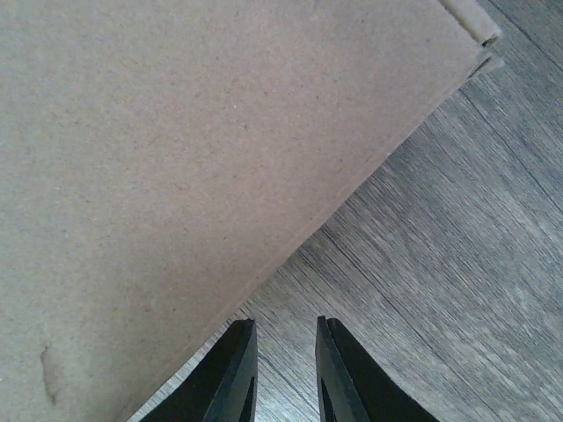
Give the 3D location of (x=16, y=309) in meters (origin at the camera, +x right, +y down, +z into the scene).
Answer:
(-0.052, 0.018, 0.065)

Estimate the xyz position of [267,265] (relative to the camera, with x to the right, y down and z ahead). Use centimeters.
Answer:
(-0.3, 1.0, 6.9)

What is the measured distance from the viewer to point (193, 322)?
0.068 metres

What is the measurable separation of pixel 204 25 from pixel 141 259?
0.047 meters

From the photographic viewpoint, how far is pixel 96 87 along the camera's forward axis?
0.216 feet

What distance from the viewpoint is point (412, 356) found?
0.122 m

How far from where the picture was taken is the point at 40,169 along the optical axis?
65mm

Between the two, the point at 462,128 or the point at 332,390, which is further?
the point at 462,128

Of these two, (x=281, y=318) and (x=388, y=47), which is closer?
(x=388, y=47)

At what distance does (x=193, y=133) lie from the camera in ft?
0.219

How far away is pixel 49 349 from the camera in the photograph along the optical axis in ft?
0.217

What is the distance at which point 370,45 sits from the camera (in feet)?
0.226

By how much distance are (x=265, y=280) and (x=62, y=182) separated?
0.142 ft

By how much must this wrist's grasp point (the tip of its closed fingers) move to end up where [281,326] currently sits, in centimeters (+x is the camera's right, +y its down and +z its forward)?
(-0.2, 0.4, 2.3)

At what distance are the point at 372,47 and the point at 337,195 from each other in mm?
31

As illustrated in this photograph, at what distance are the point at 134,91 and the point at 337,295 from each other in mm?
89

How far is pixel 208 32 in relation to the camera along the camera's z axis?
0.067 metres

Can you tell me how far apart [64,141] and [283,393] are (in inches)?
3.97

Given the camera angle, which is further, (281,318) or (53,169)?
(281,318)

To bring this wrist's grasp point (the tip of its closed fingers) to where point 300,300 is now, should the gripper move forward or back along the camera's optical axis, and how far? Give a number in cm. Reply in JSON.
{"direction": "forward", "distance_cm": 2.4}

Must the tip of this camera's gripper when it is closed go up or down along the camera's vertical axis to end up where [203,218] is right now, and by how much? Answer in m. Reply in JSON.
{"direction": "up", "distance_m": 0.034}

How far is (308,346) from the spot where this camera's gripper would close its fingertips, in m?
0.027

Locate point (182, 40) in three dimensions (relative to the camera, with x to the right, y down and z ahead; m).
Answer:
(-0.020, -0.034, 0.066)

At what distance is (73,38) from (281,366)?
0.108 m

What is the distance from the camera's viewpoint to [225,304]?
0.223ft
